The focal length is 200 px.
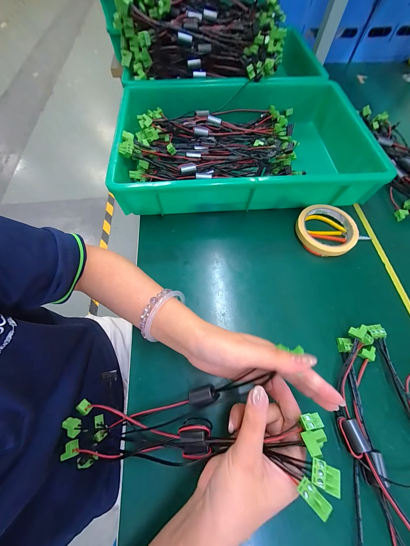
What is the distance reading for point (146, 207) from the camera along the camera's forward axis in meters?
0.339

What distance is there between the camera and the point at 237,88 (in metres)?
0.420

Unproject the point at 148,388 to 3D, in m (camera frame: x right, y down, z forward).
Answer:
(-0.069, 0.141, 0.250)

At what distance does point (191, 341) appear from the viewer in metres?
0.194

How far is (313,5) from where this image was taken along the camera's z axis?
54.0 cm

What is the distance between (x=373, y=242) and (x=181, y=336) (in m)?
0.358

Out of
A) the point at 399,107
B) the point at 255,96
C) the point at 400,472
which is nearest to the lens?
the point at 400,472

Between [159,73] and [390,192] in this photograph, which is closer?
[390,192]

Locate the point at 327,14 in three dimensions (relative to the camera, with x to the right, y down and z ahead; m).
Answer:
(0.284, -0.599, 0.475)

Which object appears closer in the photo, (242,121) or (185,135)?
(185,135)

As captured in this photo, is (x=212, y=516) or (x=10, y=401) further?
(x=10, y=401)

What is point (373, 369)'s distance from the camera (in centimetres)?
26.0

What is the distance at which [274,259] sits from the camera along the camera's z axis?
0.328 meters

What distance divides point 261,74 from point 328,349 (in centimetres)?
53.1

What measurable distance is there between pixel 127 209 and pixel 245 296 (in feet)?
0.782

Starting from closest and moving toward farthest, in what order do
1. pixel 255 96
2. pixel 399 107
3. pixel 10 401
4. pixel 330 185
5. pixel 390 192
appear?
pixel 10 401 < pixel 330 185 < pixel 390 192 < pixel 255 96 < pixel 399 107

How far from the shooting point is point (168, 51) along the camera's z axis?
42.8 centimetres

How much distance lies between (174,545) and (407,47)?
1.205m

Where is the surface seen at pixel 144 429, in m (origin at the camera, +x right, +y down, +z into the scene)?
(-0.066, 0.170, 0.222)

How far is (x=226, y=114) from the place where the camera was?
0.442 m

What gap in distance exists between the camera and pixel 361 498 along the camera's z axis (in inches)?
8.16

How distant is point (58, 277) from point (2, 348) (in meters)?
0.080

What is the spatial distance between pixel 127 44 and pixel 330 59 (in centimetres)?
60.2
